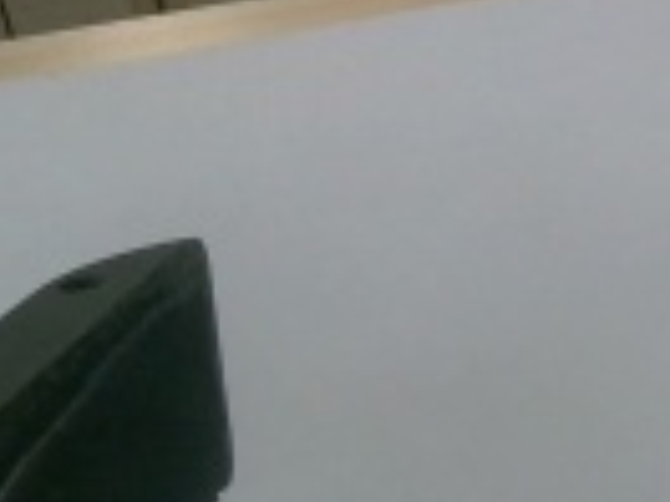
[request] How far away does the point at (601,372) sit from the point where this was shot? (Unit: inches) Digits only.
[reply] 9.8
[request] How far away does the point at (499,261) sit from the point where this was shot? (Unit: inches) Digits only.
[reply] 11.4
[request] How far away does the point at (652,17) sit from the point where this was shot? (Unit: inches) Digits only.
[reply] 16.5
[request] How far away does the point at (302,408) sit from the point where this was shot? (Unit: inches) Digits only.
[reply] 9.9
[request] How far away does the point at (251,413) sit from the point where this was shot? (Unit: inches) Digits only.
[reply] 9.9
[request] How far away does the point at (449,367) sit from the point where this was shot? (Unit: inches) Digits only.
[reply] 10.1
